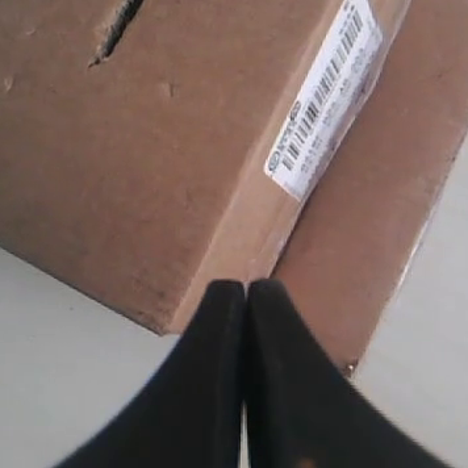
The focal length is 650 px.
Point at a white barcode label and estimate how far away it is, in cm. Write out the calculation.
Location: (324, 88)
Endpoints: (286, 191), (373, 12)
Apparent size = √((373 - 286)² + (191 - 12)²) = 199 px
Real size ≈ 7.8 cm
Depth = focal length · real size / apparent size = 650 · 7.8 / 199 = 25.5 cm
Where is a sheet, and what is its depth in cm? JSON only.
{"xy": [404, 161], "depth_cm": 30.9}
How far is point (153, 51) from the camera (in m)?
0.228
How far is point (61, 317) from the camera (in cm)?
32.8
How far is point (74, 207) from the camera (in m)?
0.218
